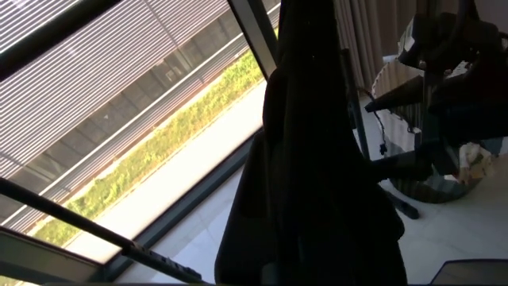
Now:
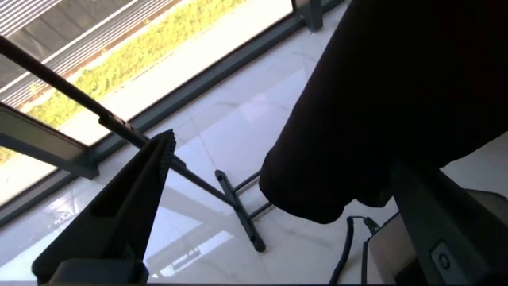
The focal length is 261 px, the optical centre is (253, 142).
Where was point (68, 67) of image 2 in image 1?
[82, 180]
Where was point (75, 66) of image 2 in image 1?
[89, 177]
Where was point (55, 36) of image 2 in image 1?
[72, 154]
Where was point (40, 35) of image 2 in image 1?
[59, 155]
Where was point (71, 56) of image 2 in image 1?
[84, 169]
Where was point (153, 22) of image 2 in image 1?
[159, 127]
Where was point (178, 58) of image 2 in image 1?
[184, 155]
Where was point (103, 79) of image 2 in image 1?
[114, 185]
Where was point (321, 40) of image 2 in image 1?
hidden
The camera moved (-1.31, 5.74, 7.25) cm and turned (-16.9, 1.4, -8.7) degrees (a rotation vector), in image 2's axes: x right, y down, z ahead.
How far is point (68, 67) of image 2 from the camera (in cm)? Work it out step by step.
Same point in image 1: (82, 180)
Lens distortion: small
Without the rotation = (82, 180) rotated by (16.9, -1.4, 8.7) degrees = (72, 75)
Disparity in y = 75 - 67 = 8 px, too small to triangulate
Depth ~ 248.7 cm
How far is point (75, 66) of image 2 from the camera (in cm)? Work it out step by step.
Same point in image 1: (89, 177)
Lens distortion: small
Without the rotation = (89, 177) rotated by (16.9, -1.4, 8.7) degrees = (79, 73)
Disparity in y = 73 - 66 = 7 px, too small to triangulate
Depth ~ 251.1 cm
